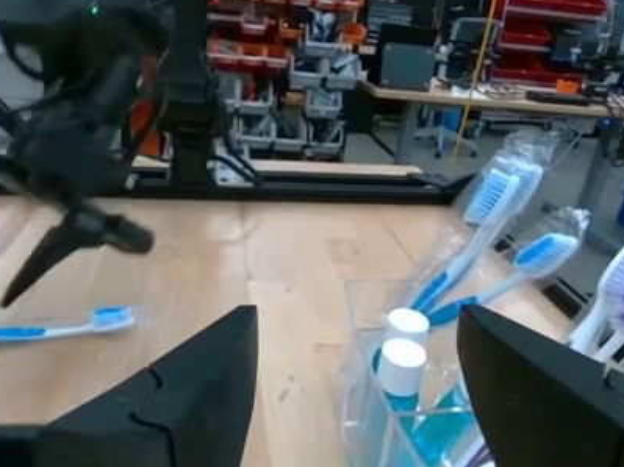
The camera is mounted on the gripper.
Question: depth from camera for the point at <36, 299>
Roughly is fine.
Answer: Around 0.42 m.

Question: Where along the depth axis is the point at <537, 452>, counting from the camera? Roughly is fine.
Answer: Looks like 0.07 m.

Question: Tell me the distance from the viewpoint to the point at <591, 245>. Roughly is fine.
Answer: It's 2.76 m away.

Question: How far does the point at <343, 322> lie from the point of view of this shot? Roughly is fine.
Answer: Somewhere near 0.44 m.

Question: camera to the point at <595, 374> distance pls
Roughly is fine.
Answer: Roughly 0.07 m.

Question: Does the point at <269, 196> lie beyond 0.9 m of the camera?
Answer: no

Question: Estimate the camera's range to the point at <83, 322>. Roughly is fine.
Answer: 0.40 m.

